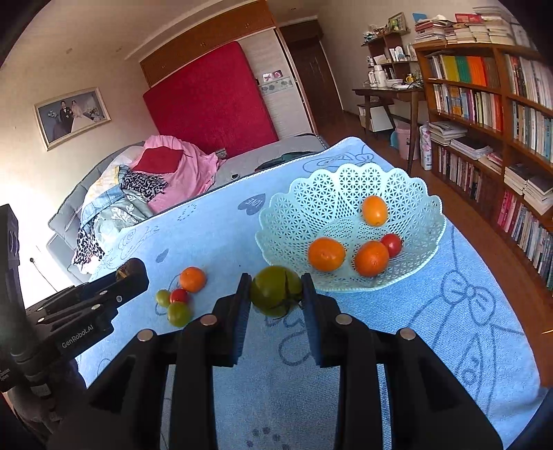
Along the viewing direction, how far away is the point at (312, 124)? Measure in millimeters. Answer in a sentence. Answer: The depth of the point at (312, 124) is 3113 millimeters.
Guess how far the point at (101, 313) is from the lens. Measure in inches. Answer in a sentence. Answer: The distance between the lens and the point at (101, 313) is 3.5 inches.
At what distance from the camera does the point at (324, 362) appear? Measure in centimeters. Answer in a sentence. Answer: From the viewpoint of this photo, the point at (324, 362) is 6.3 centimeters away.
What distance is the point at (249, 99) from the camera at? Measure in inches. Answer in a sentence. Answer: In this image, the depth of the point at (249, 99) is roughly 102.3 inches.
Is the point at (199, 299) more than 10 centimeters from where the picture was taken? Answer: Yes.
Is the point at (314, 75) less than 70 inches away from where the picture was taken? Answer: No.
